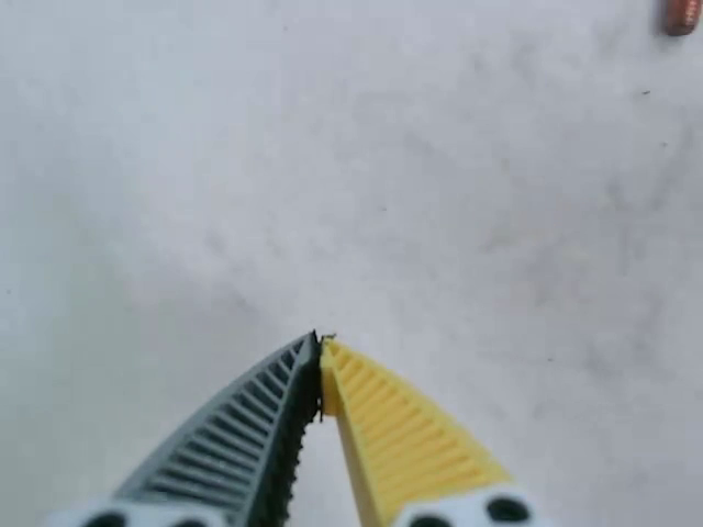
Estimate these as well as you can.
Let me know the depth of the spot at pixel x=442, y=307. Measure in metres. A rough figure will do. -> 0.17 m
Say the depth of the spot at pixel x=342, y=120. Measure in metres. A rough figure will do. -> 0.18 m
Taking the spot at pixel x=394, y=433 as the closer one, how much farther is the spot at pixel x=519, y=450, in metres? A rough figure will do. -> 0.07 m
Along the viewing direction, how far away is the spot at pixel x=334, y=29, in metres? A rough figure will do. -> 0.18 m
For the log: distance between the spot at pixel x=260, y=452 and the spot at pixel x=519, y=450, in metres? A rough figure will do. -> 0.11 m
